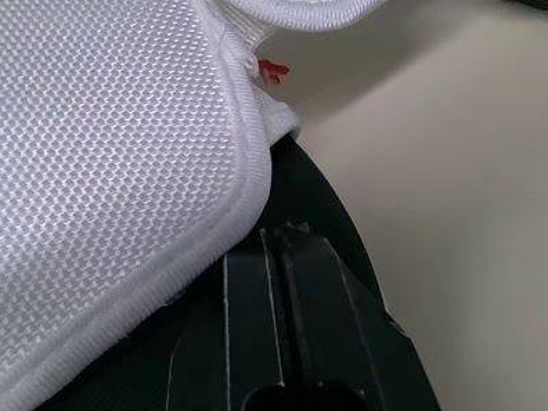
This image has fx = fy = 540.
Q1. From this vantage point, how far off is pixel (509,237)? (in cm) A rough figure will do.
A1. About 12 centimetres.

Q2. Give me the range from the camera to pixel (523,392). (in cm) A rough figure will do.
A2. About 10 centimetres.

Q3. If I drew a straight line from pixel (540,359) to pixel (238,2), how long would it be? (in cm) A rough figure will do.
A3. About 9 centimetres.

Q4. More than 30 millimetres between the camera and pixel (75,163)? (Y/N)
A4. Y.

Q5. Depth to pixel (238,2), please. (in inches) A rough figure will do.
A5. About 4 inches.

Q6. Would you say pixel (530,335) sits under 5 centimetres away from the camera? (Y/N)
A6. N.

